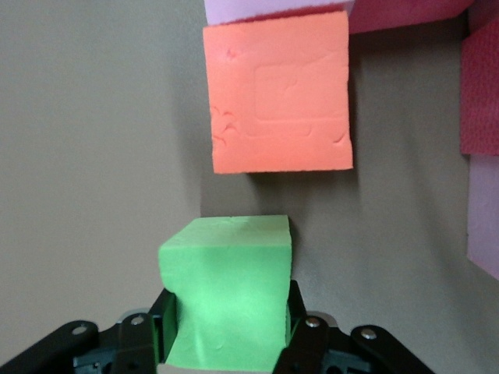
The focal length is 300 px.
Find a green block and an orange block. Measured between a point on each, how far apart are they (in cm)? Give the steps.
Green block: at (226, 265), depth ≈ 12.7 cm
Orange block: at (277, 72), depth ≈ 12.3 cm
Difference across the image ≈ 8.3 cm
Depth difference = 12.7 - 12.3 = 0.4 cm
Total distance = √(difference across the image² + depth difference²) = √(8.3² + 0.4²) = 8.3 cm
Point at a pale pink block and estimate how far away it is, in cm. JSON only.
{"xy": [484, 167], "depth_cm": 15.4}
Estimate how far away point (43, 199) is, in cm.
21.6
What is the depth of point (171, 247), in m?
0.129
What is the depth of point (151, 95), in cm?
19.0
